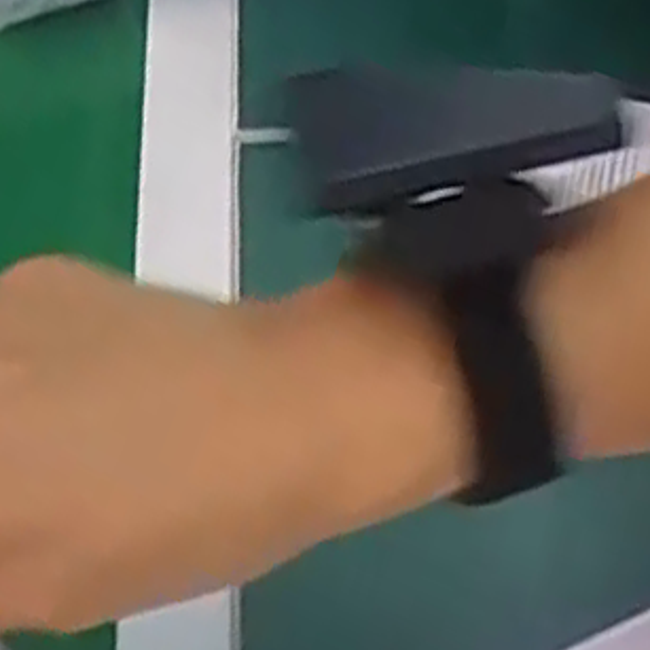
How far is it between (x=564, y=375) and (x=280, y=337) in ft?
0.197

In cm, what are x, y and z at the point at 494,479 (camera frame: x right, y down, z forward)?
(3.6, 3.3, 29.9)

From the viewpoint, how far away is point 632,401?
0.979 feet

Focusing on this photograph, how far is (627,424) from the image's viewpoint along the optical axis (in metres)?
0.301

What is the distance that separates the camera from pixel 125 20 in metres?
0.657

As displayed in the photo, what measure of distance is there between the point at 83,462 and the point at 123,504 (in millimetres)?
12

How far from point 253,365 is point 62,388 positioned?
0.129ft

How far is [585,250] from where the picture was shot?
286 mm

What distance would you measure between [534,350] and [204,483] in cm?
7.2

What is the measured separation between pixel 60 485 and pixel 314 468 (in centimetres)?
5.0

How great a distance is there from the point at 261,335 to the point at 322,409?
25mm

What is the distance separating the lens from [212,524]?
0.293 m

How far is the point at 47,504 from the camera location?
28.8 centimetres

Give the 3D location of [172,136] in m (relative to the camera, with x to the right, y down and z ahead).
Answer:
(-0.064, -0.080, 0.609)

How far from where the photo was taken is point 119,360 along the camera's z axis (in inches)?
11.98

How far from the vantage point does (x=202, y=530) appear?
11.55 inches

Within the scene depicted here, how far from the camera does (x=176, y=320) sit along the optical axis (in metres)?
0.312

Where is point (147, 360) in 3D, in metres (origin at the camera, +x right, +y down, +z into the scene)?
(-0.037, 0.008, 0.304)

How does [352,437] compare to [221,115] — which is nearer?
[352,437]
